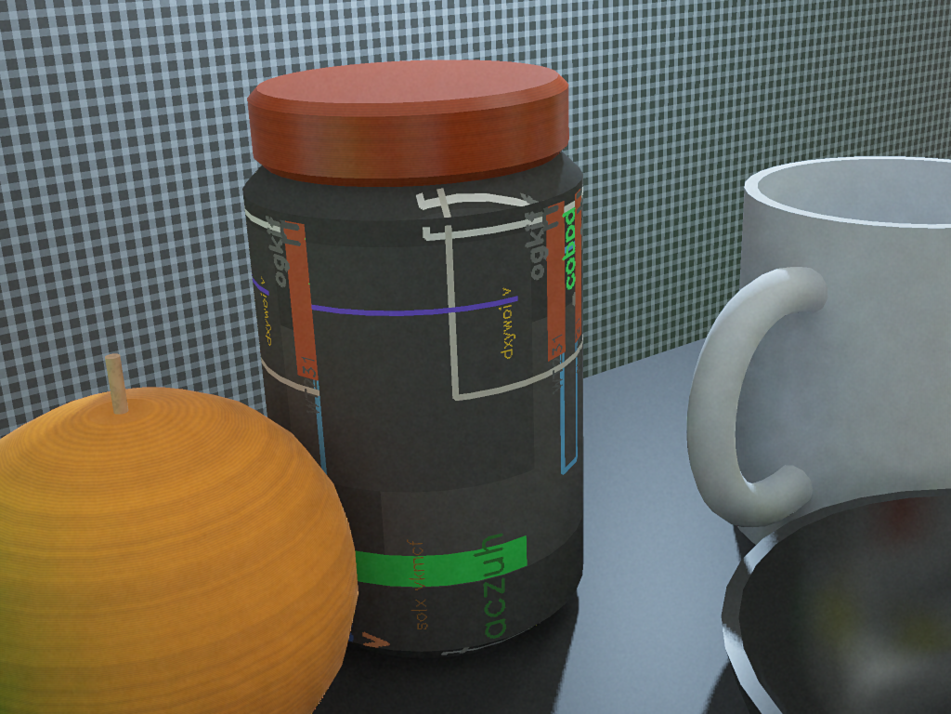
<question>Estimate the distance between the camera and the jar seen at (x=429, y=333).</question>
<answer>0.216 m.</answer>
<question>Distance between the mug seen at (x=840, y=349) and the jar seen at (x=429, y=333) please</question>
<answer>0.095 m.</answer>
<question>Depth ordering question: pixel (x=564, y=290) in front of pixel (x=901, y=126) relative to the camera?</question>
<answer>Yes.</answer>
